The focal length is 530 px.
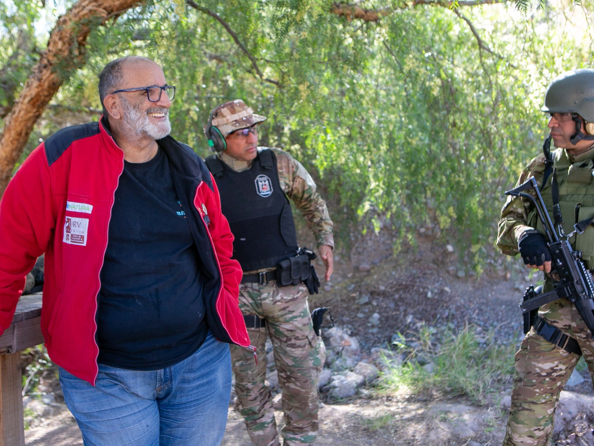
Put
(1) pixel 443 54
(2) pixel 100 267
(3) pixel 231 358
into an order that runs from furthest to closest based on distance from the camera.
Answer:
(1) pixel 443 54, (3) pixel 231 358, (2) pixel 100 267

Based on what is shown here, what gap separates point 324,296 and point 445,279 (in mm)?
1546

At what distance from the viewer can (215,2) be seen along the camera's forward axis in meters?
3.47

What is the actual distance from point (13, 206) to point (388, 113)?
11.8 feet

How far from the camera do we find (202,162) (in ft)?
6.90

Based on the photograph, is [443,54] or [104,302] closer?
[104,302]

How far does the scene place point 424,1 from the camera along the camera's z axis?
4.04 meters

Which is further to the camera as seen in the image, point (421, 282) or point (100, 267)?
point (421, 282)

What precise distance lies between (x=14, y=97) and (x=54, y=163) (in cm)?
421

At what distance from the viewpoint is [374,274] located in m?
6.95

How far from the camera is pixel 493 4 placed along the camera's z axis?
4.61 meters

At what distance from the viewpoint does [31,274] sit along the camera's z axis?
266 cm

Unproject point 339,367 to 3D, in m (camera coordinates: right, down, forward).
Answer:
(0.40, 1.34, 4.91)

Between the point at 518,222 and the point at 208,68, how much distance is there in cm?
336

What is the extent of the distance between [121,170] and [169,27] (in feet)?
8.16

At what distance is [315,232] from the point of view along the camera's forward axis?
3.38m

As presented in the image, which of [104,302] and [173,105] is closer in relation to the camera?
[104,302]

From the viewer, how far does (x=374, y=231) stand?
7.11m

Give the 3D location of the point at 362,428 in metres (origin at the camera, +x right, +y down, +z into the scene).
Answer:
(0.45, 1.42, 3.65)

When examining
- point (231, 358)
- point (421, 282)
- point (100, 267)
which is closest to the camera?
point (100, 267)

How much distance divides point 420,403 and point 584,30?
2893mm

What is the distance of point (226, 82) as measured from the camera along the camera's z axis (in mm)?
5403

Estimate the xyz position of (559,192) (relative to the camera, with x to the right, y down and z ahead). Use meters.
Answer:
(1.28, -0.15, 2.61)
